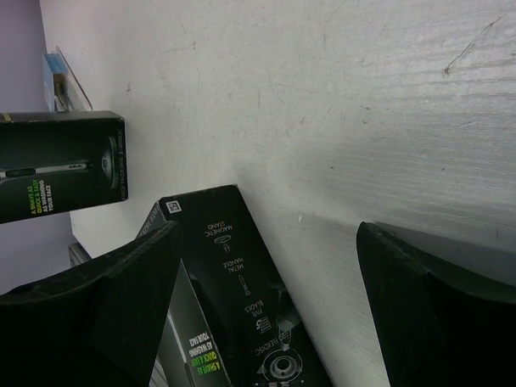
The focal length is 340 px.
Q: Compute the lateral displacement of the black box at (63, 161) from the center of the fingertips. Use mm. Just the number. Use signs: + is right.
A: -205
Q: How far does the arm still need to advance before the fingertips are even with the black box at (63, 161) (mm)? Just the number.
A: 149
